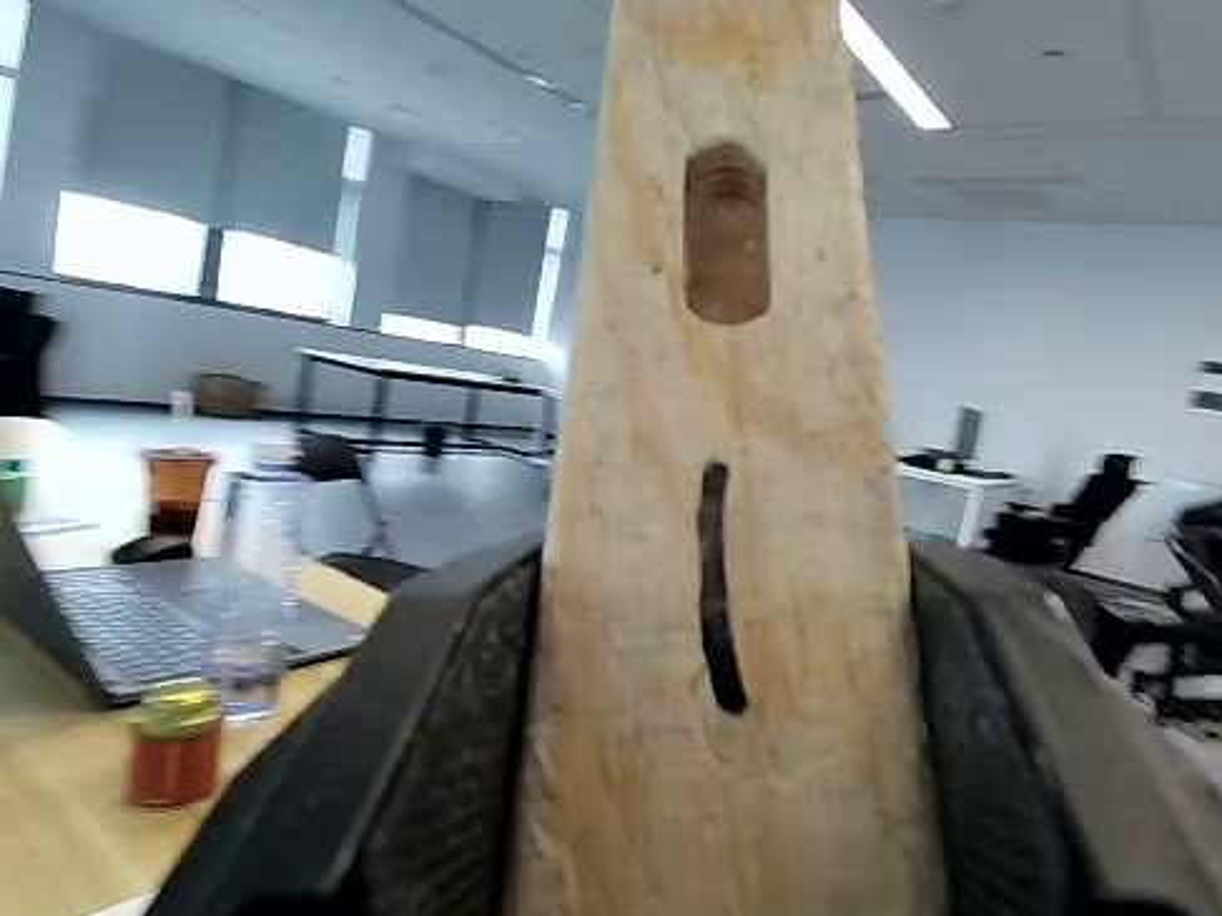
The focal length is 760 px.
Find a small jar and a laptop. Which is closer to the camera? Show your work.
Small jar: at (176, 724), depth: about 47.3 cm
Laptop: at (121, 628), depth: about 66.3 cm
Compare the depths: 47.3 < 66.3
Closer to the camera: small jar
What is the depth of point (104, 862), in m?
0.42
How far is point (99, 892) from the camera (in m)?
0.41
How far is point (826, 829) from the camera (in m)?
0.07
